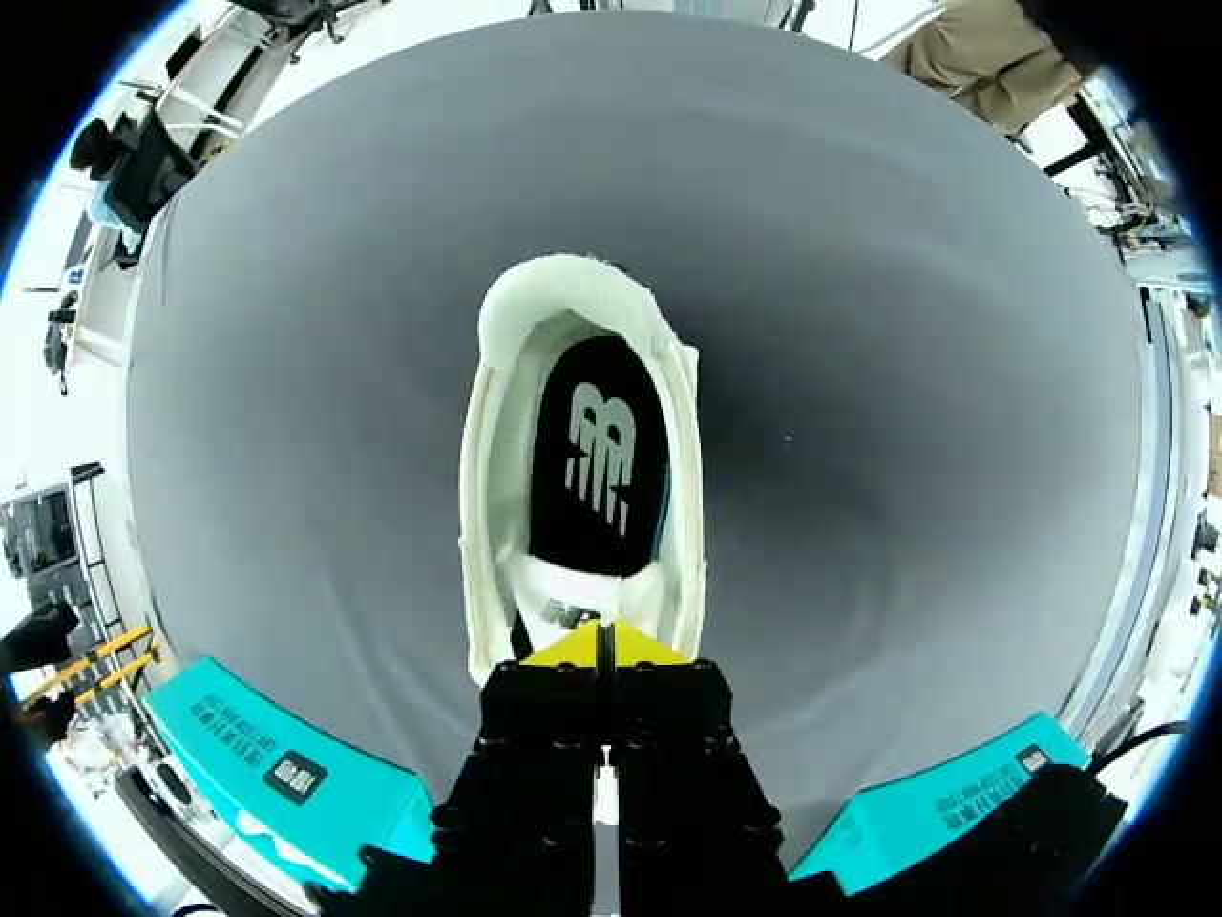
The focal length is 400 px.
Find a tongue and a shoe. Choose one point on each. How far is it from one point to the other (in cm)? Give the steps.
Tongue: pixel (558, 600), depth ≈ 13.2 cm
Shoe: pixel (579, 467), depth ≈ 16.3 cm
Gap in the image plane ≈ 4.6 cm
Depth gap = 16.3 − 13.2 = 3.1 cm
Straight-line distance = √(gap in the image plane² + depth gap²) = √(4.6² + 3.1²) = 5.5 cm
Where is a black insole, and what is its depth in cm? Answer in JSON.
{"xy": [600, 434], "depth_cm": 16.2}
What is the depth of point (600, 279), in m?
0.10
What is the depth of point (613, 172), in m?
0.18
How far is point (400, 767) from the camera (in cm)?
25.6
